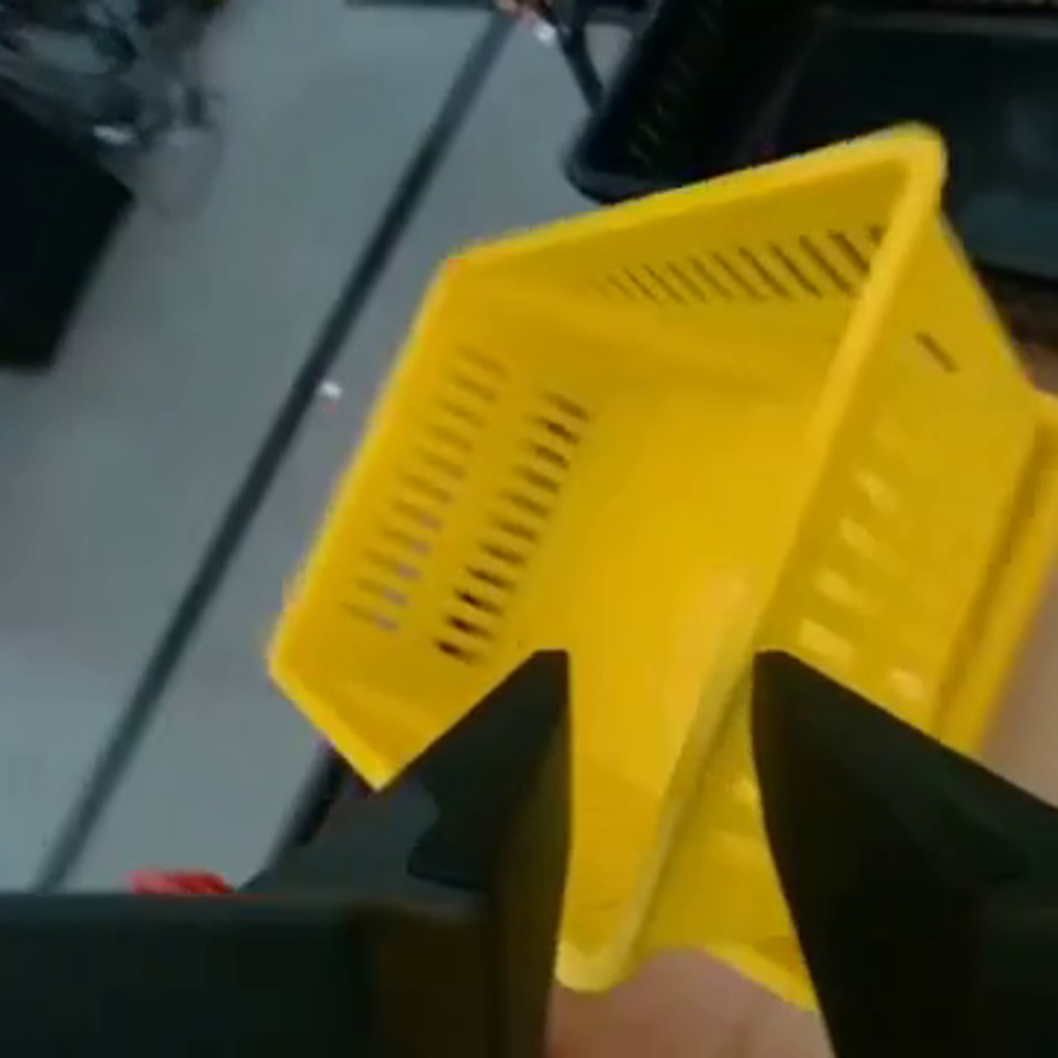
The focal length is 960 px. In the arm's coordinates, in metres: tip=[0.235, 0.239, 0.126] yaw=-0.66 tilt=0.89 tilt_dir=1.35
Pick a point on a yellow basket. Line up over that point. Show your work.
Yellow basket: pixel (650, 442)
Spot straight below the gripper: (711, 733)
Gap right in the picture ≈ -0.040 m
Gap up in the picture ≈ 0.096 m
Picture right, in the arm's axes = (cos(yaw), sin(yaw)) = (cos(-0.66), sin(-0.66)) = (0.790, -0.613)
Picture up, in the arm's axes = (-sin(yaw), cos(yaw)) = (0.613, 0.790)
Move = gap right × picture right + gap up × picture up = -0.040 × (0.790, -0.613) + 0.096 × (0.613, 0.790) = (0.027, 0.100) m
New position = tip + move = (0.235, 0.239) + (0.027, 0.100) = (0.262, 0.339) m
Distance to move = √(0.027² + 0.100²) = 0.104 m
Lined up already (within 0.02 m)? 0.104 ≥ 0.02, so no
